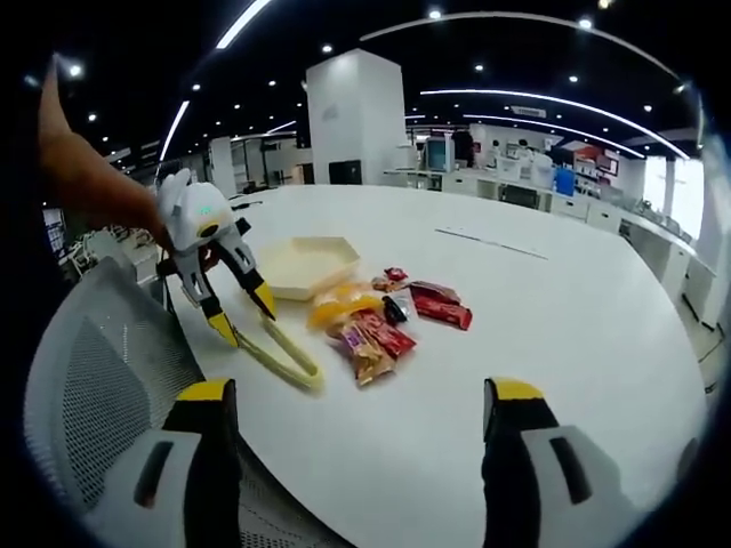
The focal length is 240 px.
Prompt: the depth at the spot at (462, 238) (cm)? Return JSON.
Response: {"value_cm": 54.3}

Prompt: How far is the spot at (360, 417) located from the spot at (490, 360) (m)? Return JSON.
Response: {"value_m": 0.148}

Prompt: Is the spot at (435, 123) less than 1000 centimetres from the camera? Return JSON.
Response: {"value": true}

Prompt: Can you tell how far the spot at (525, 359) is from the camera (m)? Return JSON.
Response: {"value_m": 0.212}

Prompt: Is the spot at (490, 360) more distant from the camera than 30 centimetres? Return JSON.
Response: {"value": false}

